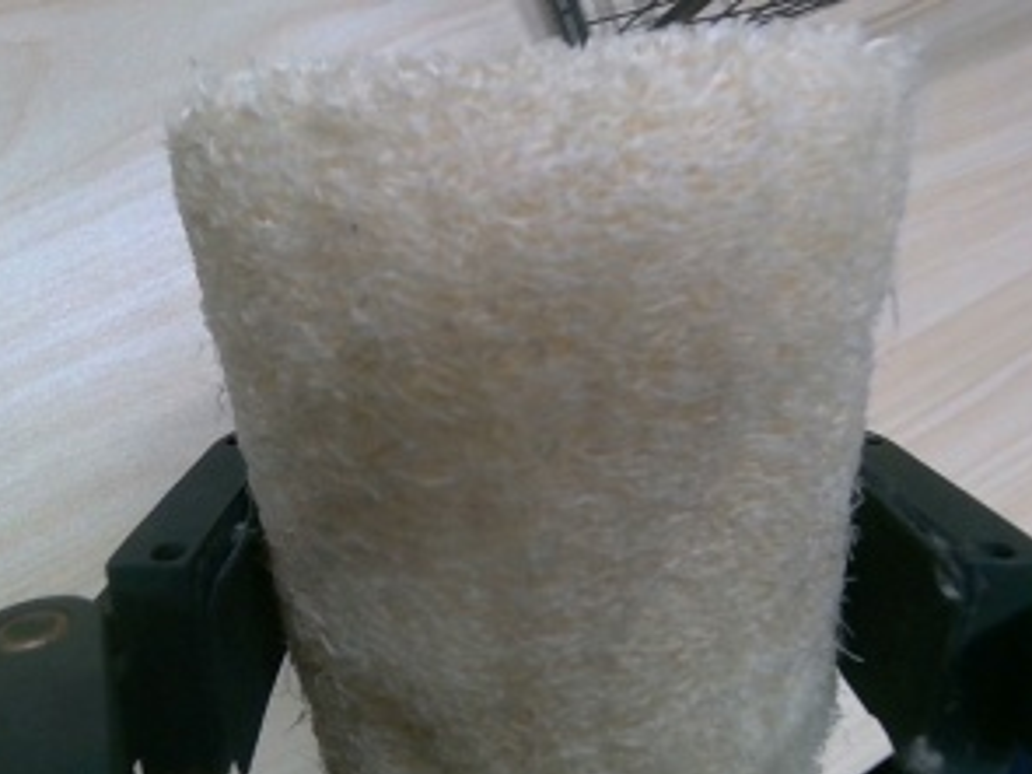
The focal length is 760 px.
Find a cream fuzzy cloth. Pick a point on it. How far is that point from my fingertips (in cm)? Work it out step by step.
Where the fingertips would meet: pixel (537, 471), depth: about 11.4 cm
Cream fuzzy cloth: pixel (540, 246), depth: about 5.0 cm
Forward = object depth - fingertip depth = 5.0 - 11.4 = -6.4 cm
Right of the fingertips: about -0.5 cm
Down from the fingertips: about -1.9 cm
Straight-line distance = sqrt(forward^2 + right^2 + down^2) = sqrt((-6.4)^2 + (-0.5)^2 + (-1.9)^2) = 6.7 cm
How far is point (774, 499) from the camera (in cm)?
6.1
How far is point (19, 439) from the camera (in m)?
0.158
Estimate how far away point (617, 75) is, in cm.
4.7
